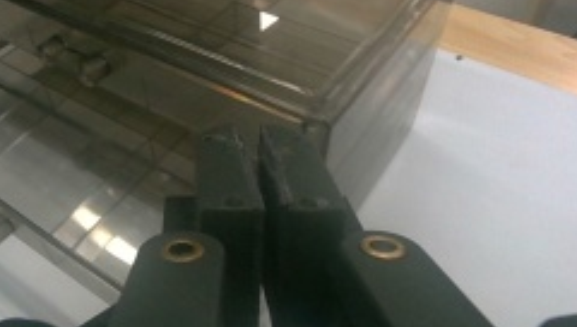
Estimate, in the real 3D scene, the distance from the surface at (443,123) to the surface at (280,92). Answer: About 17.6 centimeters
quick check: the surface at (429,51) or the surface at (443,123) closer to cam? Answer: The surface at (429,51)
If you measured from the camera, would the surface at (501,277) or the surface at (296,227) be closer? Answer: The surface at (296,227)
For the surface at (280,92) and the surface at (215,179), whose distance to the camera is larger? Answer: The surface at (280,92)
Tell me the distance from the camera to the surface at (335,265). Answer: About 7.8 centimeters
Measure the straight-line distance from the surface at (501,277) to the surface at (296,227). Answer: About 20.6 centimeters
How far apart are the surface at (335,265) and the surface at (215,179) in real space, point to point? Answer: About 2.6 centimeters
